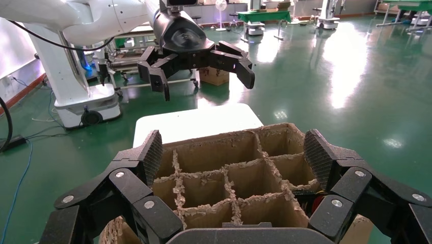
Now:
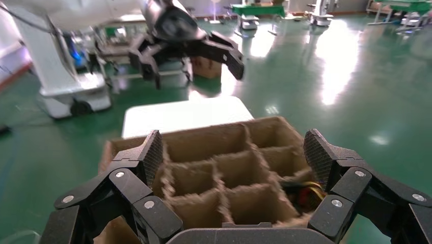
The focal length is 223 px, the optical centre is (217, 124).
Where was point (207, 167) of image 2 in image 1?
[218, 176]
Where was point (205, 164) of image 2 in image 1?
[215, 173]
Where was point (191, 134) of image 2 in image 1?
[201, 143]
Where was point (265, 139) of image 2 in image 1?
[275, 146]
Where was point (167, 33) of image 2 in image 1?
[176, 44]
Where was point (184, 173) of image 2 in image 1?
[194, 182]
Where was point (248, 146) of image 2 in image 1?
[259, 153]
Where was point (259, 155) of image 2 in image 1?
[270, 163]
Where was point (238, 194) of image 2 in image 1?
[250, 204]
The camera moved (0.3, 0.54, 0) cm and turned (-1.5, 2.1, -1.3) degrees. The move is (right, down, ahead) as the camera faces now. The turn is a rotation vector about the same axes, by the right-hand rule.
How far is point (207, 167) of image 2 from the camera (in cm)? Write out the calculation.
In image 1: (218, 176)
Lens distortion: small
Corrected for the turn = (218, 176) rotated by (1.5, -2.1, 1.3) degrees = (209, 170)
Shift in y = 170 − 167 = 3 px, too small to triangulate
Estimated depth ≈ 45.0 cm
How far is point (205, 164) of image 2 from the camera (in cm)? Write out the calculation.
In image 1: (215, 173)
Lens distortion: small
Corrected for the turn = (215, 173) rotated by (1.5, -2.1, 1.3) degrees = (206, 167)
Shift in y = 167 − 164 = 3 px, too small to triangulate
Estimated depth ≈ 44.7 cm
